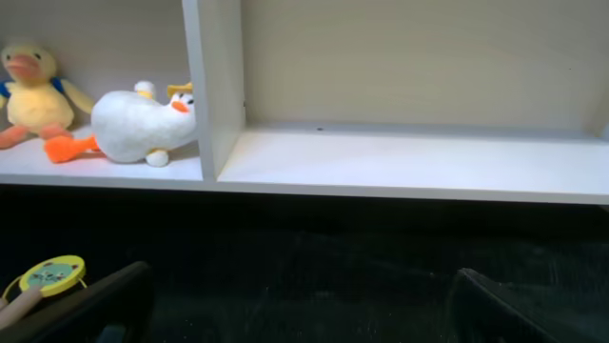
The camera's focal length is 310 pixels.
Query: Report the depth value at the spot at pixel [176, 250]. Report lengths in millimetres. A rough figure will do.
Result: In this image, the depth of the spot at pixel [176, 250] is roughly 346 mm.
Query: What distance separates the spot at pixel [457, 61] from the rattle drum located at [47, 276], in millimetres? A rough figure will do.
Result: As the crow flies, the spot at pixel [457, 61] to the rattle drum located at [47, 276] is 548 mm.
Query: Please tell me the depth of the yellow duck plush located at [28, 95] as seen from the camera. Report lengths in millimetres. A rough figure will do.
Result: The distance from the camera to the yellow duck plush located at [28, 95] is 378 mm.
Query: Is the rattle drum located at [47, 276] less than 200 mm away from where the picture was taken?
Result: No
Query: whether the spot at pixel [411, 32] is farther from the viewer than the spot at pixel [413, 192]
Result: Yes
Query: How far away from the viewer does the spot at pixel [419, 259] sit, in millimetres? A rough figure will do.
Result: The range from the camera to the spot at pixel [419, 259] is 341 mm.
Query: Camera distance of the spot at pixel [457, 61], in millimetres? A rough figure will do.
Result: From where the picture was taken, the spot at pixel [457, 61] is about 443 mm away.
